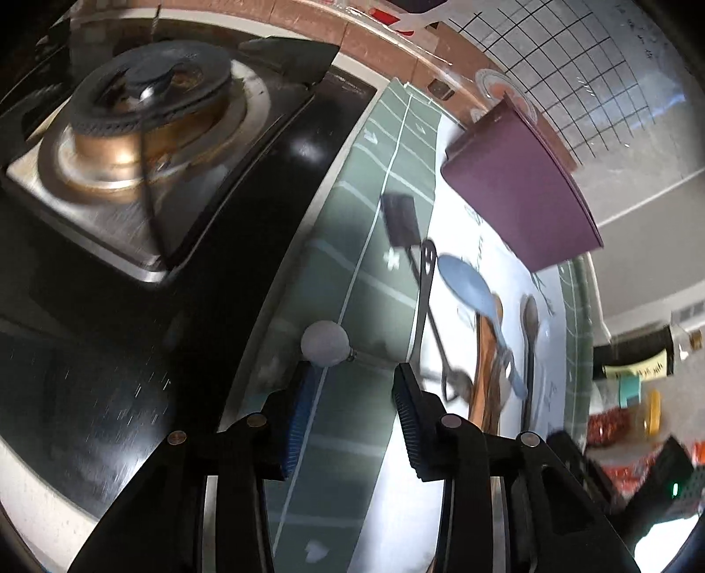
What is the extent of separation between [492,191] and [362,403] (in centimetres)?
22.1

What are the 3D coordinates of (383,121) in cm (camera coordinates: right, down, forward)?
(2.8, -16.6, 21.5)

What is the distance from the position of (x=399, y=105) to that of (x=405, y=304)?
0.23 meters

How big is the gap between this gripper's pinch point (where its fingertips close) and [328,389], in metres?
0.02

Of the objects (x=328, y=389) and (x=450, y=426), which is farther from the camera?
(x=328, y=389)

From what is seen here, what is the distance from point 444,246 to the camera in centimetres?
20.6

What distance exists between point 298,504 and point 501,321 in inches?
8.45

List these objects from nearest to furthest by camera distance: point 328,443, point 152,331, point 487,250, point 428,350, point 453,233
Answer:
point 152,331, point 328,443, point 428,350, point 453,233, point 487,250

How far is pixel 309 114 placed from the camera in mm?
174

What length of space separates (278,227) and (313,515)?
15.4 centimetres

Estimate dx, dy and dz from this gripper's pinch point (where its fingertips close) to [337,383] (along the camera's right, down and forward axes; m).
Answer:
(-0.008, 0.008, 0.002)

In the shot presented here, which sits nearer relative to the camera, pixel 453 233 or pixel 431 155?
pixel 453 233

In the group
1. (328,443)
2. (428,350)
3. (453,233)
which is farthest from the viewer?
(453,233)

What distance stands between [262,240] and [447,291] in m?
0.14

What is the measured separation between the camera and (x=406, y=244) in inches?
7.24

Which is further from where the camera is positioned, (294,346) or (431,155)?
(431,155)

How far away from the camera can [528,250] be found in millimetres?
260

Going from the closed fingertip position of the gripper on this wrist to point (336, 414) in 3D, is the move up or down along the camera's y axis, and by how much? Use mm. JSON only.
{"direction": "down", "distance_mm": 24}

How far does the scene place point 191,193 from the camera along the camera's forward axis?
11.3cm

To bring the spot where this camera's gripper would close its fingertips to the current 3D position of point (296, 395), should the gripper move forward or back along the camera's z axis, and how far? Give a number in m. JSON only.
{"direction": "back", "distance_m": 0.044}

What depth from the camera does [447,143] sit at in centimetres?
27.6

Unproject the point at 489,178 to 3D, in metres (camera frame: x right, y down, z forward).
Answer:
(0.127, -0.111, 0.212)

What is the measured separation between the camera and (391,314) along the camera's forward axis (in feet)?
0.53

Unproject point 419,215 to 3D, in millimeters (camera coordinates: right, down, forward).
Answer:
(51, -65, 201)

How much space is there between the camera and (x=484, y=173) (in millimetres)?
210

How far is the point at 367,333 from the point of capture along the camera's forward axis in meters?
0.15

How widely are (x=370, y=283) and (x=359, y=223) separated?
39 mm
